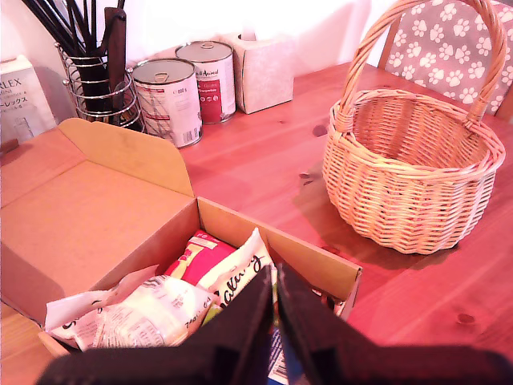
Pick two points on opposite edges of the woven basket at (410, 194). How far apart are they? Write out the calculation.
Real span ≈ 18.3 cm
Edges: (329, 125), (489, 127)
Span in pixels = √((489 − 329)² + (127 − 125)²) = 160 px
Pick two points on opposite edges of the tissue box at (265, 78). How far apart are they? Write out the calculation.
Real span ≈ 12.4 cm
Edges: (256, 40), (273, 105)
Span in pixels = √((273 − 256)² + (105 − 40)²) = 67 px
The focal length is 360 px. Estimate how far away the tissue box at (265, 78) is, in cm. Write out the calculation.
Distance from the camera = focal length × real span / span in pixels = 360 × 12.4 / 67 = 66.6 cm
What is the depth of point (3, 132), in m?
0.507
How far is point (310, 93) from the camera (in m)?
0.769
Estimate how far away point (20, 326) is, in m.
0.362
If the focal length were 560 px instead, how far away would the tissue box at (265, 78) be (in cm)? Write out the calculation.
Distance from the camera = focal length × real span / span in pixels = 560 × 12.4 / 67 = 103.6 cm
